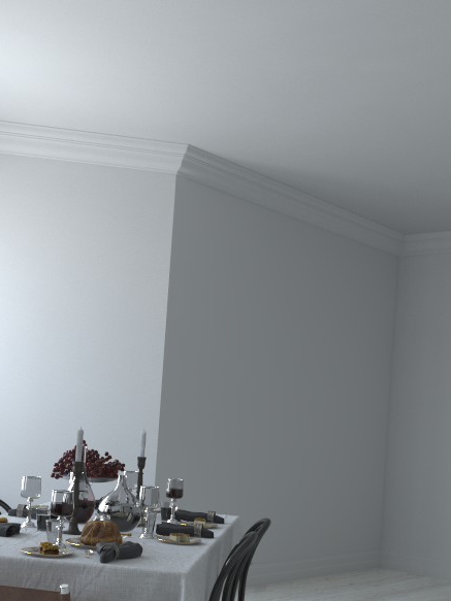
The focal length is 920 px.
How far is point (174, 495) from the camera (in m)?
4.36
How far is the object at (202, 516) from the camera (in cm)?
459.3
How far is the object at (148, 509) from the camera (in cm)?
381.0
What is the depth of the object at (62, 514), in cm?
331.9
